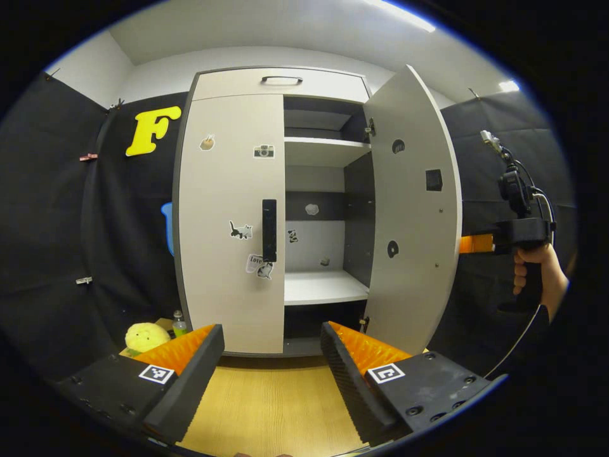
**Question:** Tell me if pixel (343, 282) is nearer to the camera than 320 mm.
**Answer:** no

**Question:** Who's closer to the camera, the double-door shoe cabinet located at (279, 86) or the small bottle located at (179, 324)?
**Answer:** the double-door shoe cabinet

**Question:** Tell me if pixel (263, 122) is beyond 300 mm from the camera.
**Answer:** yes

**Question:** How far does the yellow plush toy located at (146, 336) lie from the point of view of this shot?
**Answer:** 464 mm

**Question:** Along the viewing direction, how far away is pixel (398, 287)?
**Answer:** 369 mm

**Question:** Which is closer to where the photo was taken from, pixel (295, 209) or pixel (385, 338)?
**Answer:** pixel (385, 338)

**Question:** How far is pixel (199, 110) from where the picture was taken?
**Answer:** 375 mm

